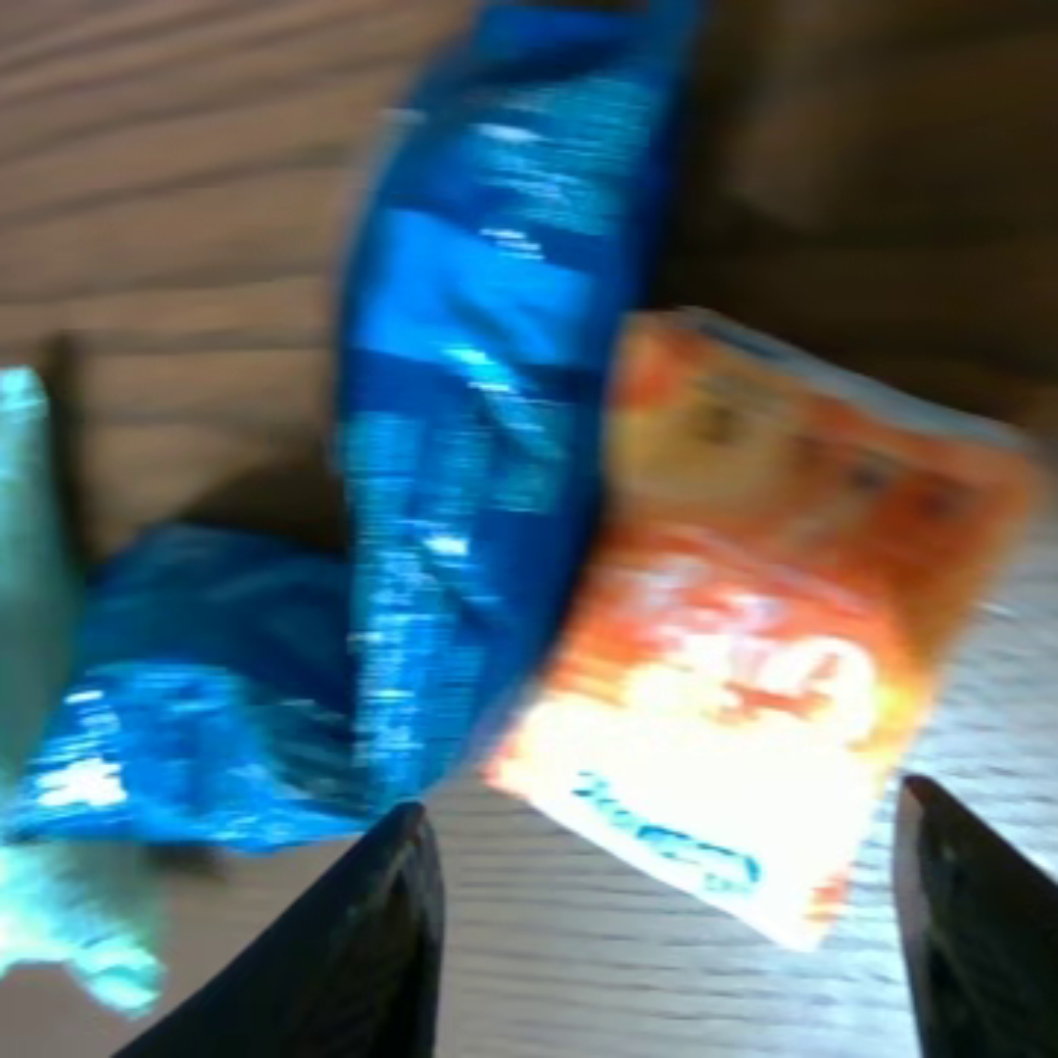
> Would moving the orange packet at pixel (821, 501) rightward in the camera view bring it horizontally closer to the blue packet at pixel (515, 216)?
no
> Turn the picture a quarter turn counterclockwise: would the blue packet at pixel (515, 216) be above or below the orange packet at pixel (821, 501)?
below
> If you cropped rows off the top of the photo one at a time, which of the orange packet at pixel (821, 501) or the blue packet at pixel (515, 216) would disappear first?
the blue packet
